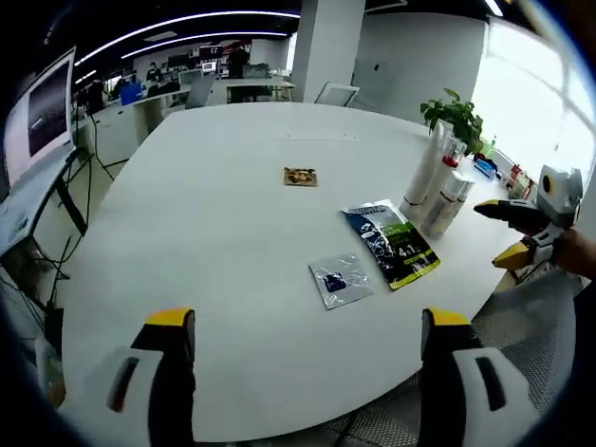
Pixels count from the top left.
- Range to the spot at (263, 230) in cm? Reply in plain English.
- Close to 27.7 cm.
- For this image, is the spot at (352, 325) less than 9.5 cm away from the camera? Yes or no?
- no
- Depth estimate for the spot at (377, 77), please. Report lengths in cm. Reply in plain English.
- The camera is 245.8 cm from the spot at (377, 77).
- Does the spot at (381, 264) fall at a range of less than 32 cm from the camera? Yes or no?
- yes
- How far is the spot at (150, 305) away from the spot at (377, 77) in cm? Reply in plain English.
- About 369.1 cm apart.
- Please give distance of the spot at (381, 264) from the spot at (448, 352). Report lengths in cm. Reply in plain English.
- 20.3 cm or so.
